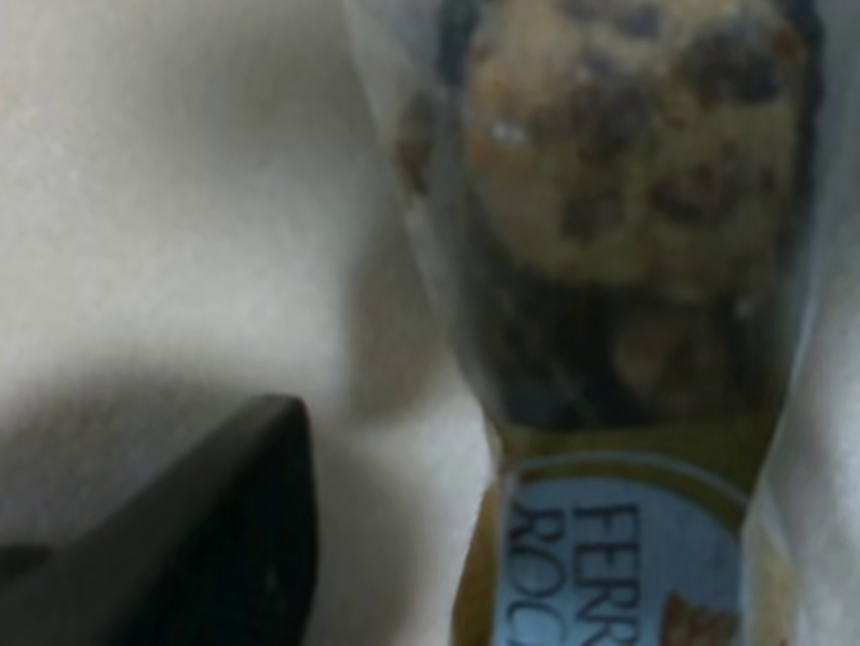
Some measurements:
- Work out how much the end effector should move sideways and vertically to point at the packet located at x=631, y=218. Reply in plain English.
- Move the gripper 0.1 inches left and 1.5 inches up.
